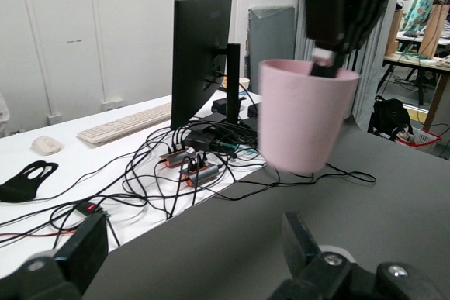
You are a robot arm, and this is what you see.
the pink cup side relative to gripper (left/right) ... right
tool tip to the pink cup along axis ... 16.5 centimetres
